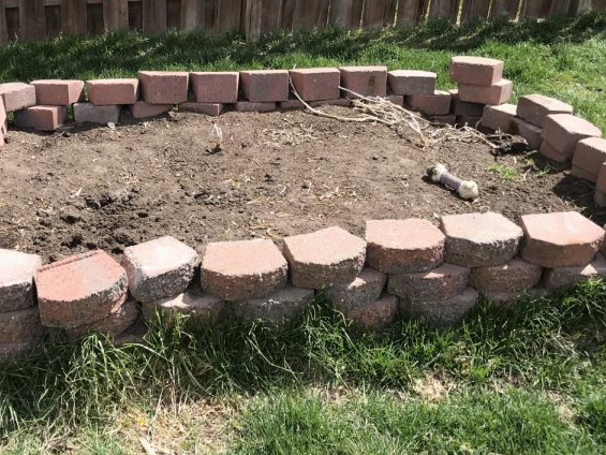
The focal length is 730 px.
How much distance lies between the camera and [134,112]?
14.8 ft

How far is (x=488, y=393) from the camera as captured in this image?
287 centimetres

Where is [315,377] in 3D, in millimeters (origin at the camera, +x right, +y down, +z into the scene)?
(47, 582, 2876)

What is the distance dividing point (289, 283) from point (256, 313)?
0.61 feet

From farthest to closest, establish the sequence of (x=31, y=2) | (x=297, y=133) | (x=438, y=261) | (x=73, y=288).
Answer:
1. (x=31, y=2)
2. (x=297, y=133)
3. (x=438, y=261)
4. (x=73, y=288)

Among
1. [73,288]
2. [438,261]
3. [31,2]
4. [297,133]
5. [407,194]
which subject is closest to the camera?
[73,288]

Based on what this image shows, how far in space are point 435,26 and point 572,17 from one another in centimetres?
162

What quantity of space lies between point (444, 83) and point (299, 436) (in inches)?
147

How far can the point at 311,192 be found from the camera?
370 cm

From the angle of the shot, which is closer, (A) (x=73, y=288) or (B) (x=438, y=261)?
(A) (x=73, y=288)

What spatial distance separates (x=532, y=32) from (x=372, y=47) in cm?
181

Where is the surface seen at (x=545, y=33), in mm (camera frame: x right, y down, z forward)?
(2286, -1841, 7151)

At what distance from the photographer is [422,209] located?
11.8 ft

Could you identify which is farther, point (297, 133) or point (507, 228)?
point (297, 133)

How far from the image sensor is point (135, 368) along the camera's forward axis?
2691mm

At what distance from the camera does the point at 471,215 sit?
3.24 meters

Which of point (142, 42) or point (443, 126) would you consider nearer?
point (443, 126)

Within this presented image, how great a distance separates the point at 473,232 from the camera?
309 centimetres

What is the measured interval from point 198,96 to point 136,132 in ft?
1.63

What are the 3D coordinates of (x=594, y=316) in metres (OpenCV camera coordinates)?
(1.21, 0.37, 3.19)

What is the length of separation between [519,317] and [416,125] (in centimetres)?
173

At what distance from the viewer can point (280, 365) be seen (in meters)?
2.86

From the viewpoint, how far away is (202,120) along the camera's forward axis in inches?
177
